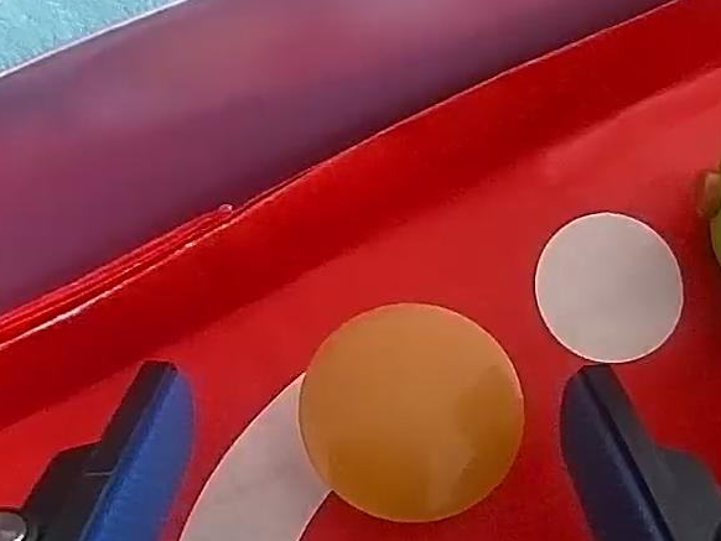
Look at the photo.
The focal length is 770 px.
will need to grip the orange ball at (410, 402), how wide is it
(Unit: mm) Just about 37 millimeters.
